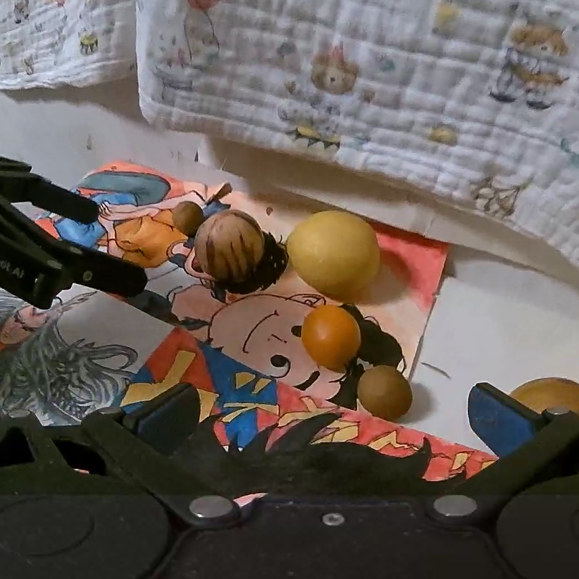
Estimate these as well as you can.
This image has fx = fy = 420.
Operator: Which is wider when you consider the real objects, the small orange fruit at (x=330, y=330) or the striped round fruit at (x=228, y=245)?
Robot: The striped round fruit
Operator: in this photo, which way does the striped round fruit at (x=228, y=245) have to slide to end up at the small orange fruit at (x=330, y=330): right or left?
Robot: Right
